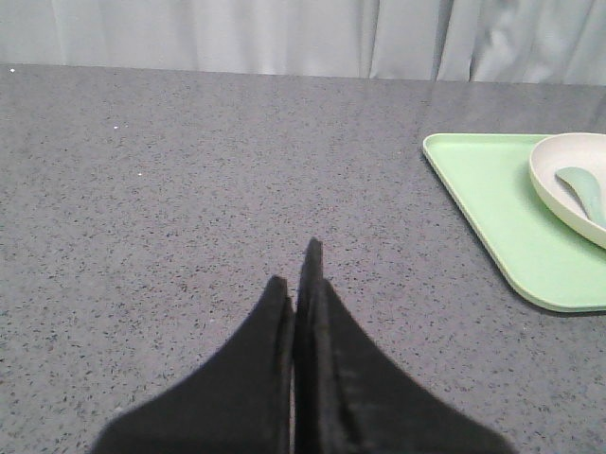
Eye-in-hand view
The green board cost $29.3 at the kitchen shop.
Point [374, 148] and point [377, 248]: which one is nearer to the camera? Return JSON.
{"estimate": "point [377, 248]"}
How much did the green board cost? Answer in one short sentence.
The green board cost $29.3.
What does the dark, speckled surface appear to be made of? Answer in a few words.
Speckled stone, like granite
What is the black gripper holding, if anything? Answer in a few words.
Nothing visible
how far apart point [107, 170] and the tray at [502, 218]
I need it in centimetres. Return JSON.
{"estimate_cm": 38.2}
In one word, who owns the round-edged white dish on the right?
Unknown
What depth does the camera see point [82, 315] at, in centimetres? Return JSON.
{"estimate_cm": 31.5}
